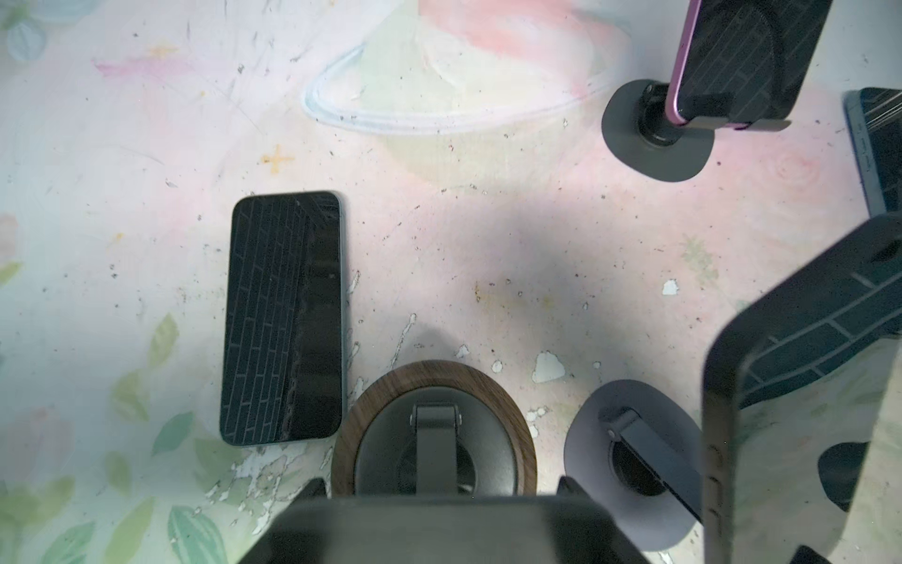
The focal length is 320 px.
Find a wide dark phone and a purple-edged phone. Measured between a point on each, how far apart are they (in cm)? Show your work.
Wide dark phone: pixel (803, 355), depth ≈ 7.4 cm
Purple-edged phone: pixel (747, 42), depth ≈ 16.7 cm
Difference across the image ≈ 16.0 cm
Depth difference = 16.7 - 7.4 = 9.3 cm
Distance = sqrt(difference across the image^2 + depth difference^2) = sqrt(16.0^2 + 9.3^2) = 18.5 cm
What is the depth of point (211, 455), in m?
0.186
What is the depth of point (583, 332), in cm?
20.6
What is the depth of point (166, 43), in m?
0.254
